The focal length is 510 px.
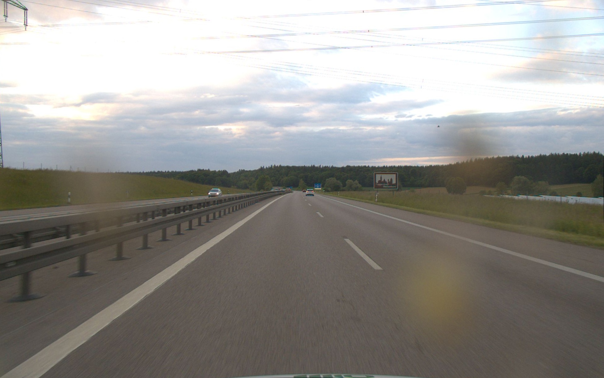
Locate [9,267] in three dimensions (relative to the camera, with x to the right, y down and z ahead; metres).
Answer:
(-3.71, 0.97, 6.35)

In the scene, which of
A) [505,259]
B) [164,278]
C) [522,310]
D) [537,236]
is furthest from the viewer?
[537,236]

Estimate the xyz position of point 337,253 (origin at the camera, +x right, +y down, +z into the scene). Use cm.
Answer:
(71, 152, 1207)

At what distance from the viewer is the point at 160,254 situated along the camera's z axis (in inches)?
468

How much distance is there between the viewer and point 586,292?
7793mm

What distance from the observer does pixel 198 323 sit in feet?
18.9

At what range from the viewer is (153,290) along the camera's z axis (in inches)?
296

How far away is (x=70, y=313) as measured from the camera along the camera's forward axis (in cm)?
628

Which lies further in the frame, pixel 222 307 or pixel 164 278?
pixel 164 278

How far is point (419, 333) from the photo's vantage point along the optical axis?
543 centimetres

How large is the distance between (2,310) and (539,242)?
555 inches

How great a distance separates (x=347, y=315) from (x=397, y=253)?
20.6 ft

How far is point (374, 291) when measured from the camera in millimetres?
7605

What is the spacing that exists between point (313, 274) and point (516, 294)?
132 inches

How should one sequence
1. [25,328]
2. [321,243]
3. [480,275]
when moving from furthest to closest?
[321,243] → [480,275] → [25,328]

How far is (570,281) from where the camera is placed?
8729mm

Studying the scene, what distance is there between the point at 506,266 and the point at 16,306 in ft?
28.3

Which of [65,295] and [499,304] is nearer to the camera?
[499,304]

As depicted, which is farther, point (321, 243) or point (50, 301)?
point (321, 243)

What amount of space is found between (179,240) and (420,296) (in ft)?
31.0

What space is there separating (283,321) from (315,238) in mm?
9647

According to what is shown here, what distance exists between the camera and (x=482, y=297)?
7.36 meters

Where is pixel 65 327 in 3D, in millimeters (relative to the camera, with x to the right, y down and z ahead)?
(-2653, 1473, 5574)
